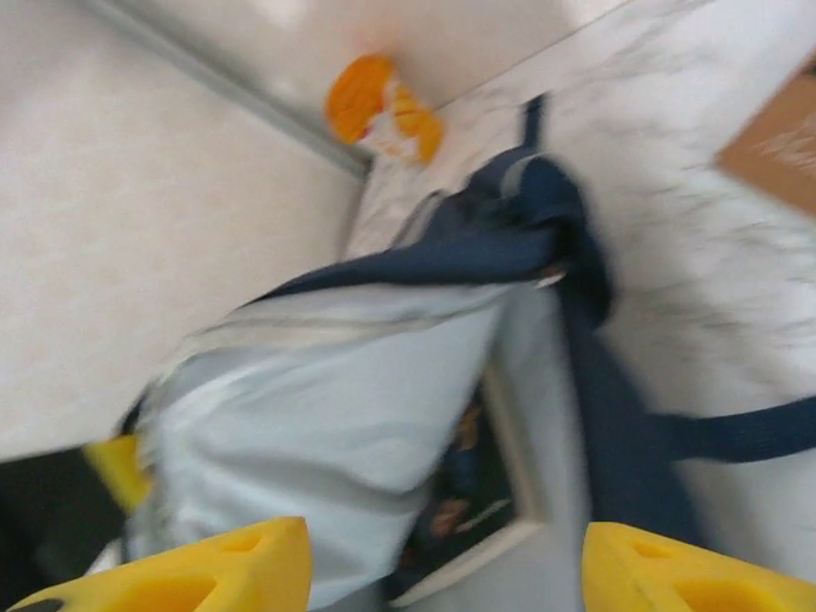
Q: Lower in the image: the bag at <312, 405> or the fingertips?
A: The fingertips.
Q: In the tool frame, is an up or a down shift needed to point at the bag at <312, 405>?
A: down
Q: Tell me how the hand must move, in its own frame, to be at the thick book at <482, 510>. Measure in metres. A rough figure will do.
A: right by 0.02, then down by 0.16, then forward by 0.18
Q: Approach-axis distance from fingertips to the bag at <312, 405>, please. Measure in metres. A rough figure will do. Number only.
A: 0.13
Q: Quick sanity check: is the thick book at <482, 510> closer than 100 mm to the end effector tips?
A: No.
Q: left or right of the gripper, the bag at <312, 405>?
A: left
